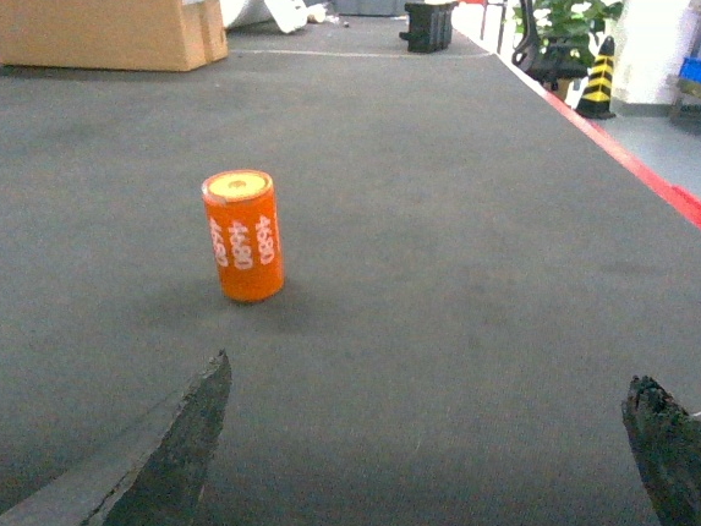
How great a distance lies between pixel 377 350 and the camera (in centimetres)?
30.8

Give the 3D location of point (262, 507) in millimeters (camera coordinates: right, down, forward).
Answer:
(-42, 116, 233)

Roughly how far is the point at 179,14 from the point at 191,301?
967 mm

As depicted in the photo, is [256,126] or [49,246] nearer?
[49,246]

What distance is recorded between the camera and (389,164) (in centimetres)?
60.7

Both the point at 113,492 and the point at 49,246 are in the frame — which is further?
the point at 49,246

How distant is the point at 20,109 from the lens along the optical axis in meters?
0.848

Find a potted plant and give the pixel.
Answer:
(569,14)

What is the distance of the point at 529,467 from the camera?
0.244 m

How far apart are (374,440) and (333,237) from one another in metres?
0.216

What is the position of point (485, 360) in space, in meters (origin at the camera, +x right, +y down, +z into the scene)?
(0.083, 0.060, 0.299)

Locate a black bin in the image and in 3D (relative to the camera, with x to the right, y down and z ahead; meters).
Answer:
(428, 26), at (0.233, -0.704, 1.455)

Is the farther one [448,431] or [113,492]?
[448,431]

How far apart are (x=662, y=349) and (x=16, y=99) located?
3.457ft

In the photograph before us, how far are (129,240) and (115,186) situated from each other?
142mm

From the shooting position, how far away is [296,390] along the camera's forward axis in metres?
0.281

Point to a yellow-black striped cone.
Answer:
[600,75]

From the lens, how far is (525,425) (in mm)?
260

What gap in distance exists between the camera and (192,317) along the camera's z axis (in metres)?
0.338

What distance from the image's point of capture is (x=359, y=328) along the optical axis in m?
0.326
